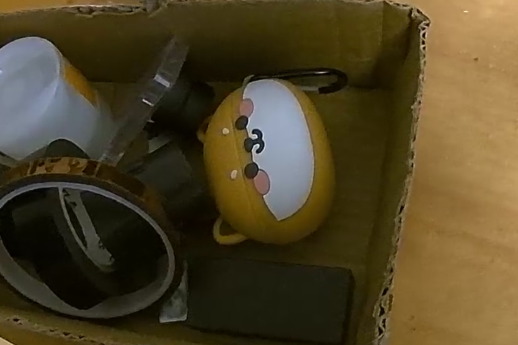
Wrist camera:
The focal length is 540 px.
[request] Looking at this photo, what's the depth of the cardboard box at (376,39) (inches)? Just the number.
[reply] 8.4
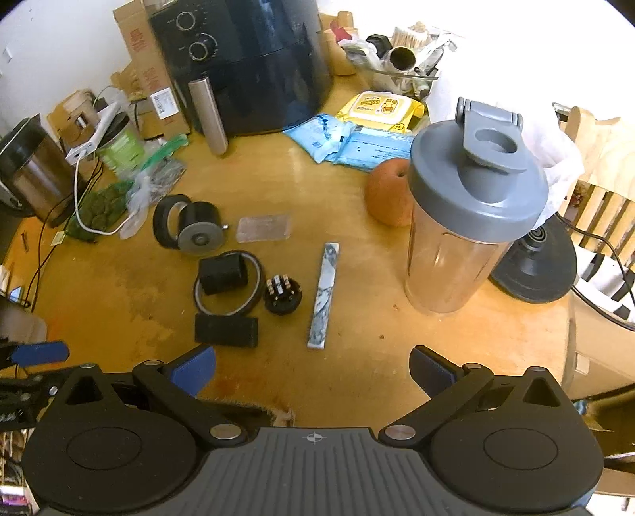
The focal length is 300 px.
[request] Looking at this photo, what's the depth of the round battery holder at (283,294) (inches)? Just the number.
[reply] 11.9
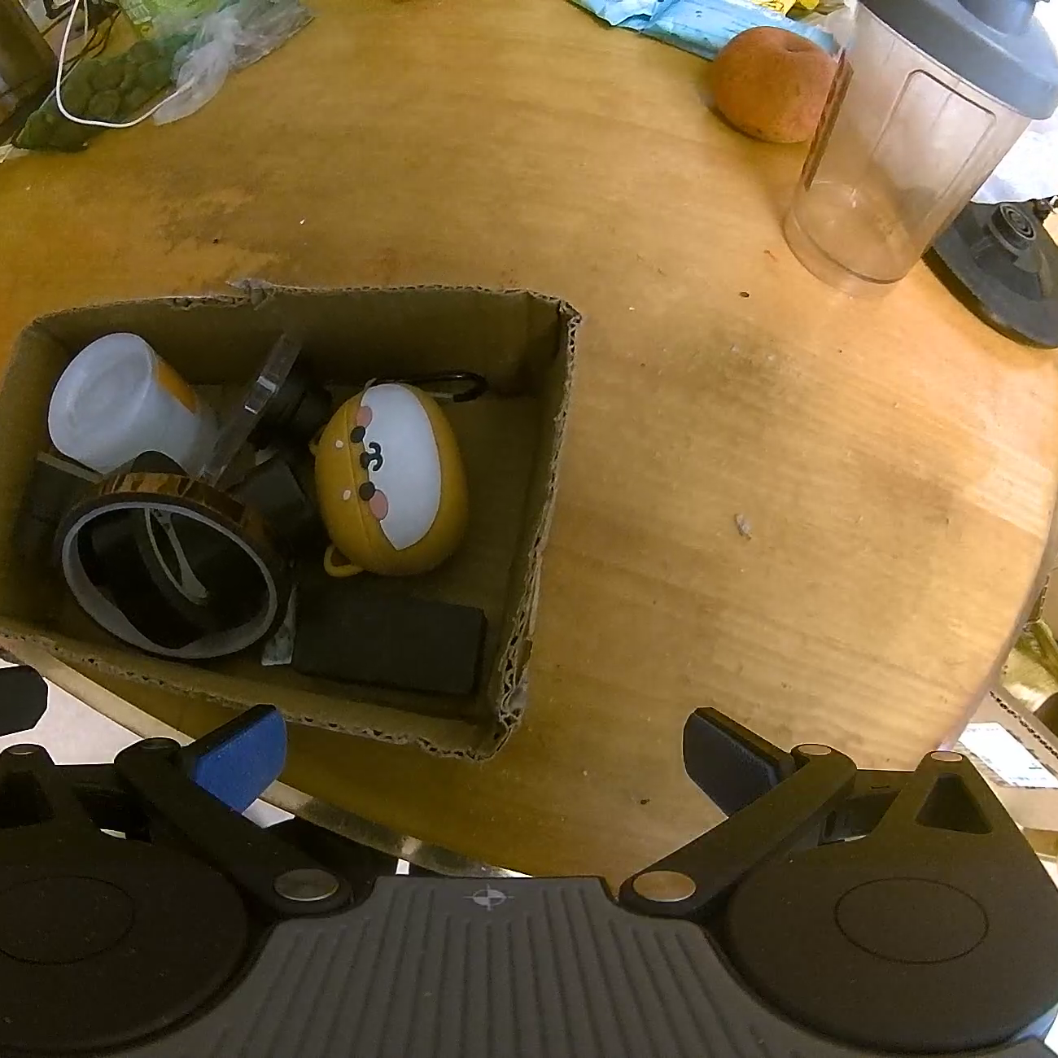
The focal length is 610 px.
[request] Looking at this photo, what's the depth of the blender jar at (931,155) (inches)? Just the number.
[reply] 5.8
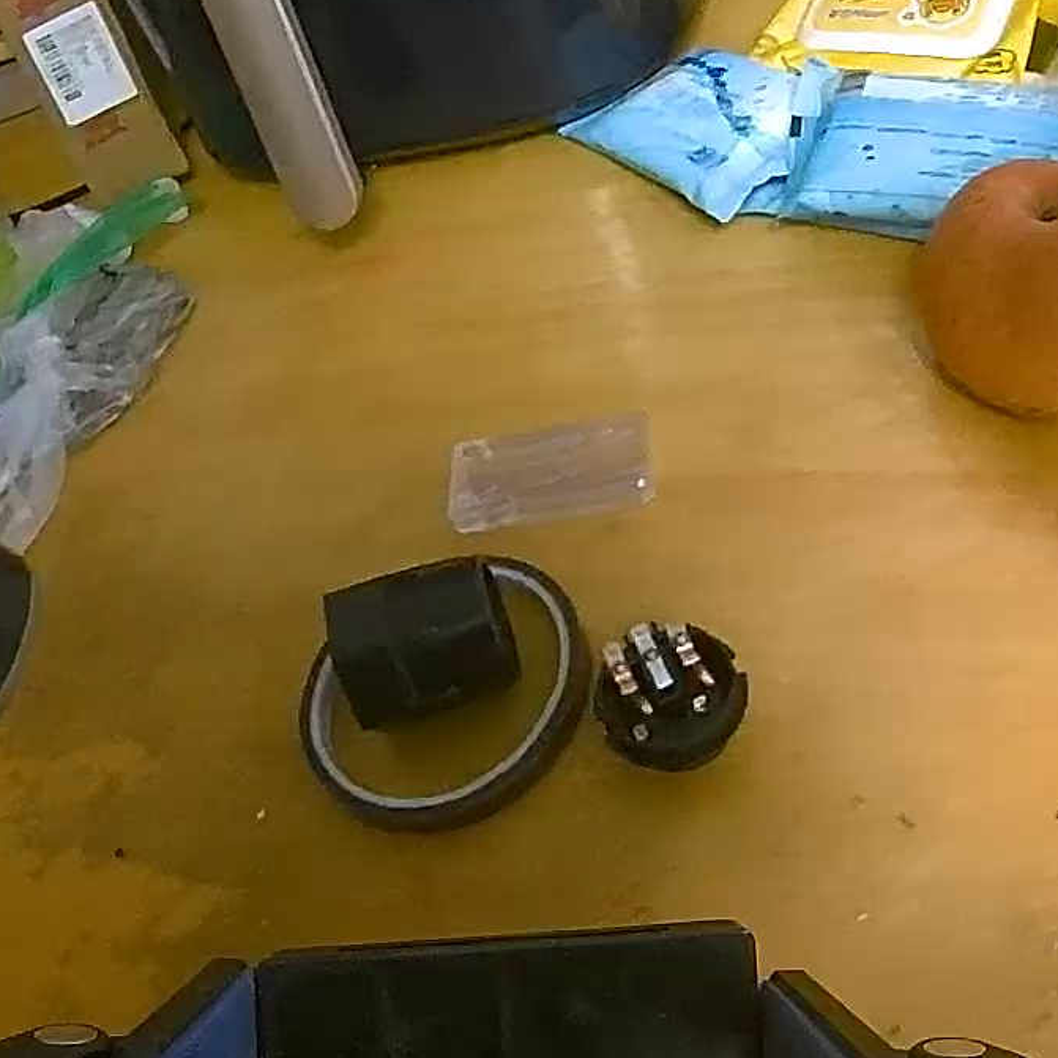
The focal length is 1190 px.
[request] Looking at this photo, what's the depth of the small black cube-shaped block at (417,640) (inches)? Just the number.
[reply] 12.6
